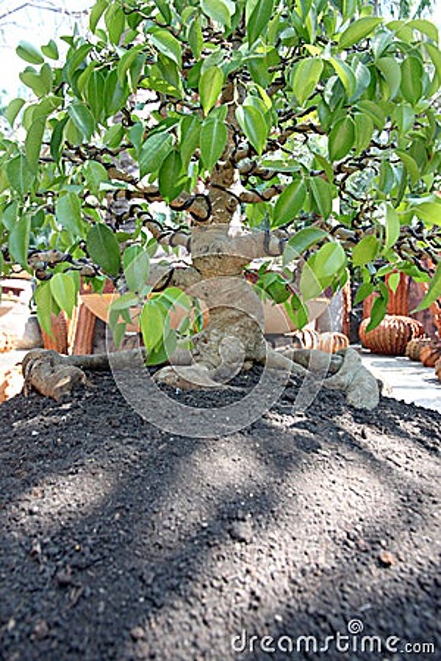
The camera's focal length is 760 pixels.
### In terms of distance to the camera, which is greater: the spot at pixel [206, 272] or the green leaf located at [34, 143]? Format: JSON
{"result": "spot at pixel [206, 272]"}

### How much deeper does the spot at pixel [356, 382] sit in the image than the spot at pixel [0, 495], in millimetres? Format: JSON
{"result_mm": 315}

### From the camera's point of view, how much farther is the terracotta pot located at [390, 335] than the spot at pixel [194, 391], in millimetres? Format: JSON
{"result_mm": 2950}

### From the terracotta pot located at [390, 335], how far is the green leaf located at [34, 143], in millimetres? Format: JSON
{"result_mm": 3357}

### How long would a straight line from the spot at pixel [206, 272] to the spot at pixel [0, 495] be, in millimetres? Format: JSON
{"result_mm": 434}

